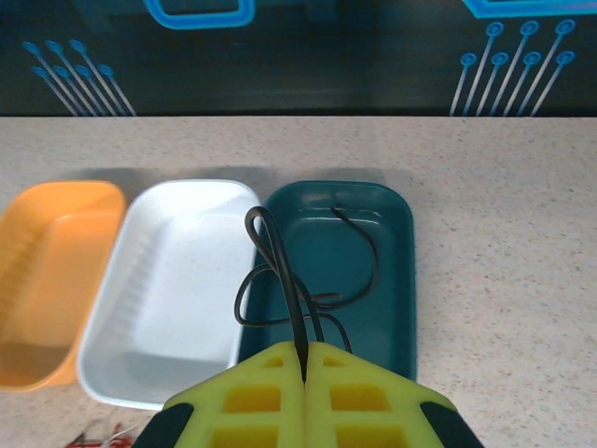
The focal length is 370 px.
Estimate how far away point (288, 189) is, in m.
0.418
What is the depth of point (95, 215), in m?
0.500
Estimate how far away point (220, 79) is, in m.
0.521
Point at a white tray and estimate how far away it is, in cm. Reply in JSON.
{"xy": [162, 331], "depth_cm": 41.6}
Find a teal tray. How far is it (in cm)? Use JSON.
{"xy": [330, 257], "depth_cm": 43.6}
